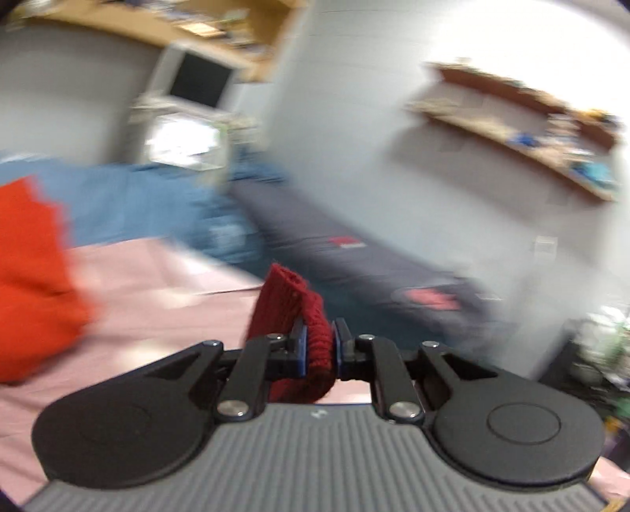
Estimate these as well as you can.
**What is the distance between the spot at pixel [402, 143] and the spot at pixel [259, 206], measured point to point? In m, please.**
~0.915 m

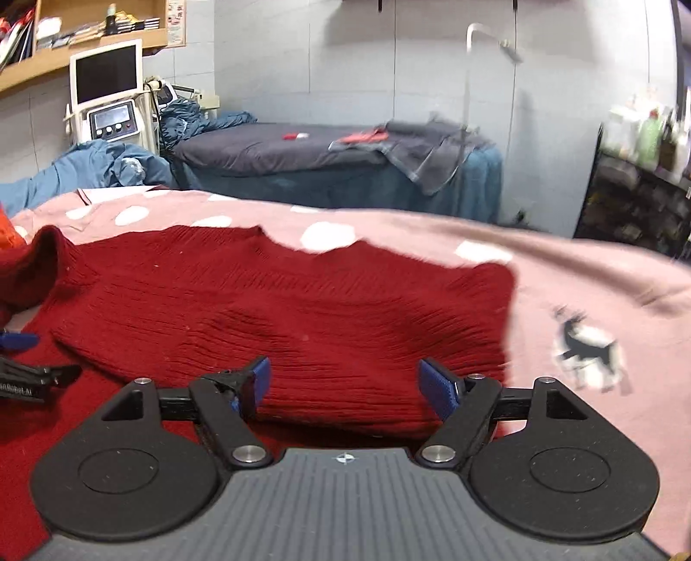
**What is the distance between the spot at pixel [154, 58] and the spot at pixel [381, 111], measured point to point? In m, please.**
~1.747 m

